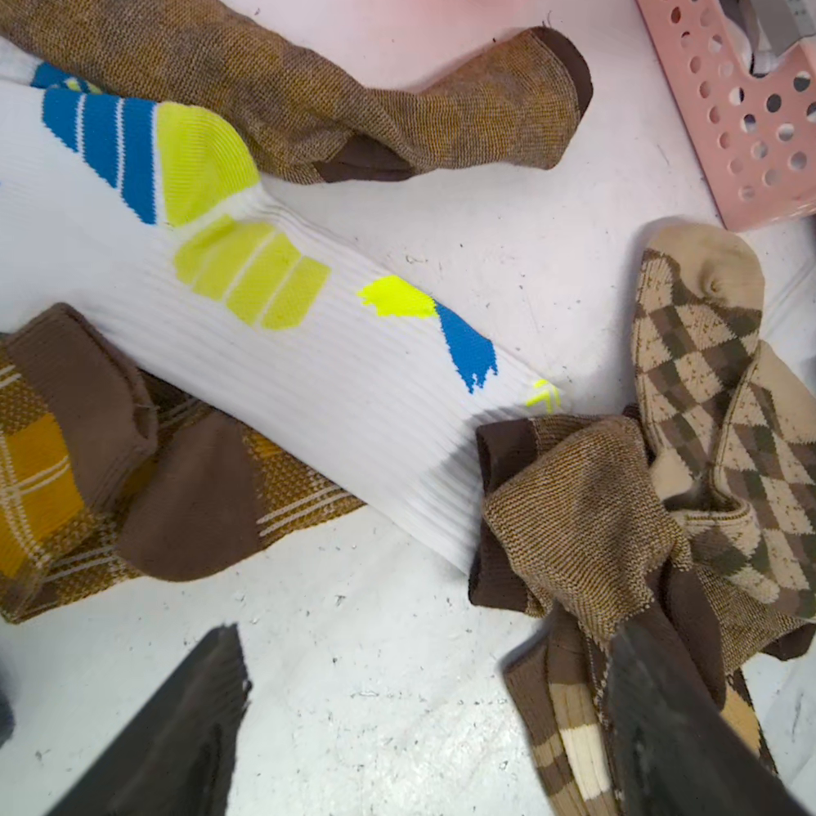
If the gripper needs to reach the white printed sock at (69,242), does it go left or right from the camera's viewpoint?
left
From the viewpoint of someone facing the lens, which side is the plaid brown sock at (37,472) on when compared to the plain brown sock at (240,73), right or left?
right
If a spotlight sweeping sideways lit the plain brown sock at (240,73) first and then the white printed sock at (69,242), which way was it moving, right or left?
left
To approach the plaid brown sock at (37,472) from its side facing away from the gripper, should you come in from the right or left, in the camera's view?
left
